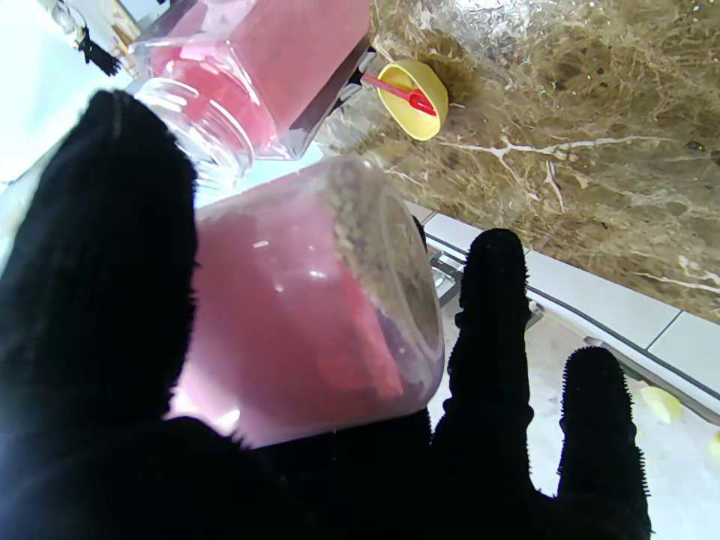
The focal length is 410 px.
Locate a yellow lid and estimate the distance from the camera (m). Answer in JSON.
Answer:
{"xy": [432, 84], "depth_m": 0.445}

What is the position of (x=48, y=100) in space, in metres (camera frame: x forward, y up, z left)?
(2.417, 1.001, 1.848)

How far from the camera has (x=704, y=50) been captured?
0.827ft

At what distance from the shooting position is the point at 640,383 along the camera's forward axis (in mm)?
510

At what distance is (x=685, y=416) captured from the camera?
46.9cm

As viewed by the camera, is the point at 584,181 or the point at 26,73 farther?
the point at 26,73

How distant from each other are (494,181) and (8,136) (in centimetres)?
317.4

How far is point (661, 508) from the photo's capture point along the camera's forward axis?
0.419 m

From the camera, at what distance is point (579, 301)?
23.86 inches

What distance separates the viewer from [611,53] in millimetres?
297

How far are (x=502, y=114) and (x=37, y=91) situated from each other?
9.509ft

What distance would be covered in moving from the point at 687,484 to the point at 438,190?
1.556 feet

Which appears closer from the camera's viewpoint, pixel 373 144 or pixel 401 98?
pixel 401 98

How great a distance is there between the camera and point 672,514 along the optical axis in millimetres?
412

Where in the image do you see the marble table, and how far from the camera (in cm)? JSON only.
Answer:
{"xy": [625, 113], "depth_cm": 32.3}

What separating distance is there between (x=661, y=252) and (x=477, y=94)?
0.796ft

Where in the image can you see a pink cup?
(301, 315)

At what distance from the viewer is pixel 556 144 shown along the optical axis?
15.74 inches

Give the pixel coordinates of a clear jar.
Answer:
(250, 75)

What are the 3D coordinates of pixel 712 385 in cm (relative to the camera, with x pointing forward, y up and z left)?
(48.1, -13.8, -42.0)
